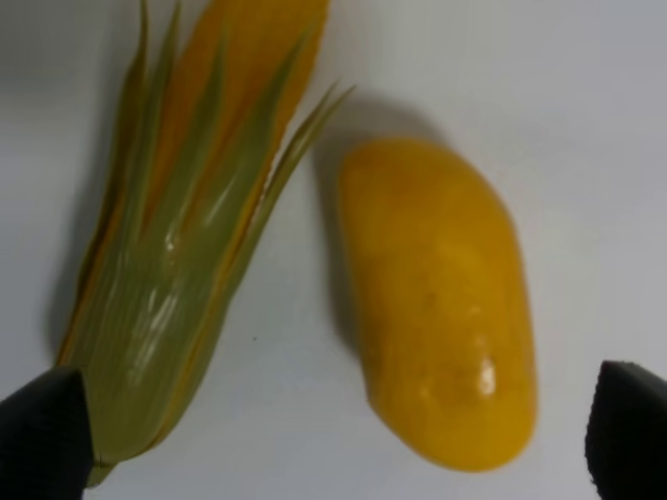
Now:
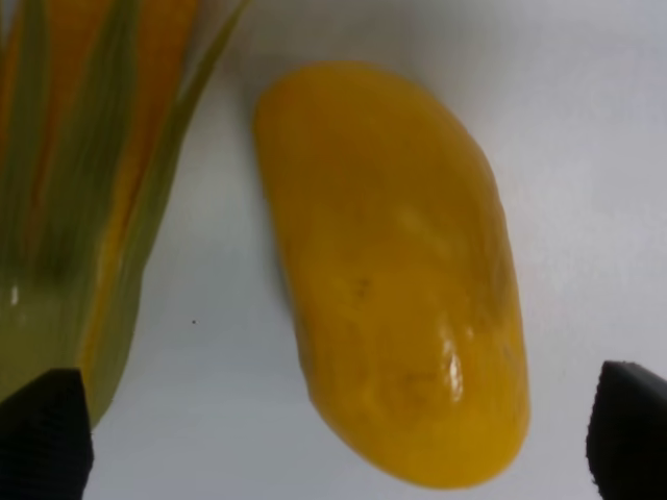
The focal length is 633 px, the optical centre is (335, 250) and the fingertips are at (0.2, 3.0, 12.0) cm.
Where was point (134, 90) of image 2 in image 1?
[269, 146]
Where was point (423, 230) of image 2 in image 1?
[473, 257]
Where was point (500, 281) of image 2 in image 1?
[522, 301]
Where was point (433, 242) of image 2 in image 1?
[478, 266]
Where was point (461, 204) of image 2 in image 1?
[499, 239]
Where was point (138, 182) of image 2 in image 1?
[249, 218]
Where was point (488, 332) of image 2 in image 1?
[514, 341]
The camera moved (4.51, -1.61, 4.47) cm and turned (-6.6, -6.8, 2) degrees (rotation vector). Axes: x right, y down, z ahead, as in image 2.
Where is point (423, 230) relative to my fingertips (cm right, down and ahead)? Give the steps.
Same point in image 1: (473, 257)
Lens distortion: small
Without the rotation = (473, 257) rotated by (6.6, 6.8, -2) degrees = (554, 176)
Disparity in x = 554 - 423 = 131 px
Pixels from centre = 554 - 335 = 219 px
Depth = (focal length * move right - pixels from centre * move ahead) / disparity = (633 * 4.51 - 219 * 4.47) / 131 = (2854.83 - 978.93) / 131 = 1875.9 / 131 = 14.3 cm
Right of the camera = (x - centre x) * depth / focal length = (423 - 335) * 14.3 / 633 = 2.0 cm
Down from the camera = (y - centre y) * depth / focal length = (230 - 250) * 14.3 / 633 = -0.5 cm
Offset = (right, down, depth) - fingertips = (2.0, -0.5, 14.3) - (0.2, 3.0, 12.0) = (1.8, -3.5, 2.3) cm
Between the fingers? no
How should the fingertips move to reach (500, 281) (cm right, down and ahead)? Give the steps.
Same point in image 1: (522, 301)
Lens distortion: small
Without the rotation = (522, 301) rotated by (6.6, 6.8, -2) degrees = (607, 220)
Disparity in x = 607 - 500 = 107 px
Pixels from centre = 607 - 335 = 272 px
Depth = (focal length * move right - pixels from centre * move ahead) / disparity = (633 * 4.51 - 272 * 4.47) / 107 = (2854.83 - 1215.84) / 107 = 1638.99 / 107 = 15.3 cm
Right of the camera = (x - centre x) * depth / focal length = (500 - 335) * 15.3 / 633 = 4.0 cm
Down from the camera = (y - centre y) * depth / focal length = (281 - 250) * 15.3 / 633 = 0.7 cm
Offset = (right, down, depth) - fingertips = (4.0, 0.7, 15.3) - (0.2, 3.0, 12.0) = (3.8, -2.3, 3.3) cm
Between the fingers? no
